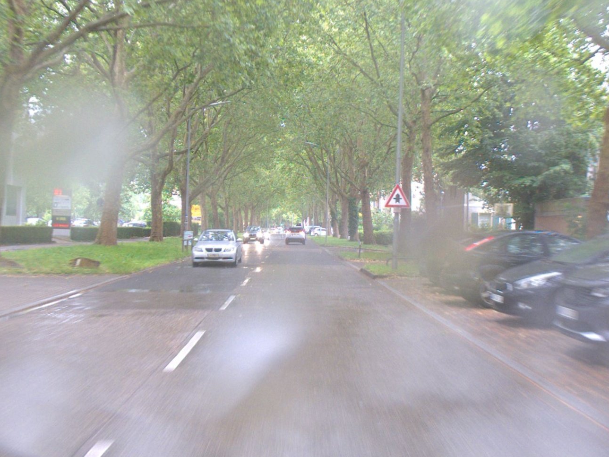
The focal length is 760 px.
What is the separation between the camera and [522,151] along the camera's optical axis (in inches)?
1418

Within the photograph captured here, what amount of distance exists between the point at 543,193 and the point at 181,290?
76.2 feet

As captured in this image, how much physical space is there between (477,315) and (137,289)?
9222mm

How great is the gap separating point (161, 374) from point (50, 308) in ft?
23.8

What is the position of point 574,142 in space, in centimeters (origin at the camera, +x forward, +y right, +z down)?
(3511, 1252, -378)

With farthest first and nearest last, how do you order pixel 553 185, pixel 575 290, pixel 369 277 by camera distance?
pixel 553 185 > pixel 369 277 > pixel 575 290

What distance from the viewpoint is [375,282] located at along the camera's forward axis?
21588 mm

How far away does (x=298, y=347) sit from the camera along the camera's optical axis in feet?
32.0

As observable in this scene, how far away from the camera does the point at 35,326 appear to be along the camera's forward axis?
1190cm

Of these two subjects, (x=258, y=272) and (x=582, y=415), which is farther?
(x=258, y=272)

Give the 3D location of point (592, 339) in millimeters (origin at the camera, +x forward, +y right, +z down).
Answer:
(8642, 3284, 1200)

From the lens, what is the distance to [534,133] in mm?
34777

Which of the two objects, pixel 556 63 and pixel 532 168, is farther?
pixel 532 168

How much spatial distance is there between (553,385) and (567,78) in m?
22.1

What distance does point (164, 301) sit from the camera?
15.3 meters

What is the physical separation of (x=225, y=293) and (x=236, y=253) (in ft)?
44.2

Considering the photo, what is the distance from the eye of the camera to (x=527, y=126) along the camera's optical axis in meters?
38.8

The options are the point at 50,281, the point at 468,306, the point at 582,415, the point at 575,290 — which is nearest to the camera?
the point at 582,415

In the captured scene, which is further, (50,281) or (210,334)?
(50,281)

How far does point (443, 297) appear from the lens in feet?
53.4

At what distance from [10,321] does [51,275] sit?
29.4 ft

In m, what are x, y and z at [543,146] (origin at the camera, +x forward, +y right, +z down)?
(35.01, 11.01, -3.62)

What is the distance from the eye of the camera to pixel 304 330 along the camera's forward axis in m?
11.4
